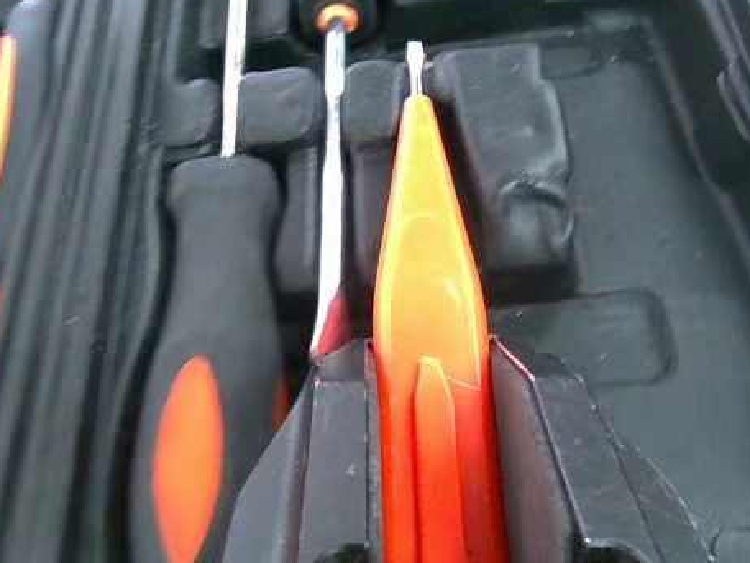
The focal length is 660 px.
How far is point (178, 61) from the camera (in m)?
0.14
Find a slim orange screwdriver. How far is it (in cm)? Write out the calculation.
Pixel: (429, 263)
Edges: (377, 376), (490, 371)
Span in pixels = sqrt((490 - 377)^2 + (376 - 371)^2) = 113 px
Real span: about 1.5 cm
Distance = focal length * real span / span in pixels = 660 * 1.5 / 113 = 8.8 cm
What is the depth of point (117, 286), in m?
0.12
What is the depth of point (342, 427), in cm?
7.4
